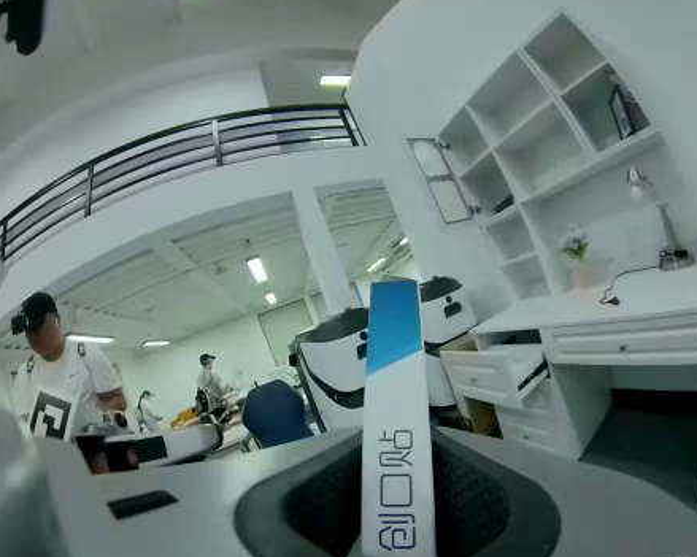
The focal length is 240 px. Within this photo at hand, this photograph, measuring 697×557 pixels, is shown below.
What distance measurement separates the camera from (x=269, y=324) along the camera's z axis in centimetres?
484.7

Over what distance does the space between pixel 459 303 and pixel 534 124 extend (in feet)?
3.294

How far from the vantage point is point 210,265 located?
3.286m

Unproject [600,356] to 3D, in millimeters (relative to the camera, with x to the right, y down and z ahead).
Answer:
(730, 212, 436)

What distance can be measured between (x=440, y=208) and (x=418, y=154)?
0.329 meters

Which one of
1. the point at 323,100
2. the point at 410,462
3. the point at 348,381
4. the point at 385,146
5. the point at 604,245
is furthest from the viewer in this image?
the point at 323,100

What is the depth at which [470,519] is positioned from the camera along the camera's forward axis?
0.157 ft

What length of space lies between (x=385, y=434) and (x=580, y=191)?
1.206 metres

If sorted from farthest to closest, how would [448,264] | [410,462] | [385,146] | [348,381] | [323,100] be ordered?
[323,100] → [385,146] → [448,264] → [348,381] → [410,462]

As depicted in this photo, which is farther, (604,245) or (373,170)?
(373,170)

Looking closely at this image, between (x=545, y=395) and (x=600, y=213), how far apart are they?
0.791 metres

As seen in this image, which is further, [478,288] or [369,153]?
[369,153]

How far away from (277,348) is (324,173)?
3667mm

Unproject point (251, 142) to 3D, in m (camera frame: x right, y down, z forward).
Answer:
(-1.066, -1.451, 2.436)

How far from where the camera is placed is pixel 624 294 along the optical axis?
46.5 centimetres

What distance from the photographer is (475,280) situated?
4.130 feet

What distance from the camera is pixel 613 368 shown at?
0.693 m

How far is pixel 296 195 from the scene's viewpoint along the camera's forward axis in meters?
2.127

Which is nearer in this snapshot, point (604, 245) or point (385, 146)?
point (604, 245)

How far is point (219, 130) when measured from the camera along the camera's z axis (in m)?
2.396

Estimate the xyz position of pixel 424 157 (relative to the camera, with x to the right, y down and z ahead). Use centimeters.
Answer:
(38.4, -66.2, 119.8)

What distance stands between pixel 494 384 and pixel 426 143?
1257 millimetres

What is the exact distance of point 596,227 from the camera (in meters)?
0.666
